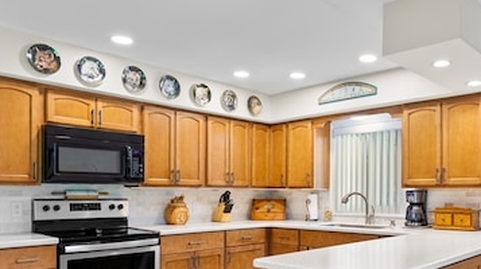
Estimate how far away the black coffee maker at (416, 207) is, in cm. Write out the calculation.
Endpoints: (416, 188), (416, 227)
Actual size ≈ 37.4 cm
Apparent size = 227 − 188 = 39 px
Focal length ≈ 430 px
Depth = focal length × actual size / apparent size = 430 × 37.4 / 39 = 412.4 cm
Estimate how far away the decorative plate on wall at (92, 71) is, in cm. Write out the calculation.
Endpoints: (74, 71), (106, 71)
Actual size ≈ 25.9 cm
Apparent size = 106 − 74 = 32 px
Depth = focal length × actual size / apparent size = 430 × 25.9 / 32 = 348.0 cm
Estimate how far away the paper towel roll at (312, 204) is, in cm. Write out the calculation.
Endpoints: (311, 192), (312, 220)
Actual size ≈ 33.8 cm
Apparent size = √((312 − 311)² + (220 − 192)²) = 28 px
Depth = focal length × actual size / apparent size = 430 × 33.8 / 28 = 519.1 cm
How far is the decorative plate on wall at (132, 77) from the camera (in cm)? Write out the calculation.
Endpoints: (134, 65), (134, 93)
Actual size ≈ 24.8 cm
Apparent size = 93 − 65 = 28 px
Depth = focal length × actual size / apparent size = 430 × 24.8 / 28 = 380.9 cm
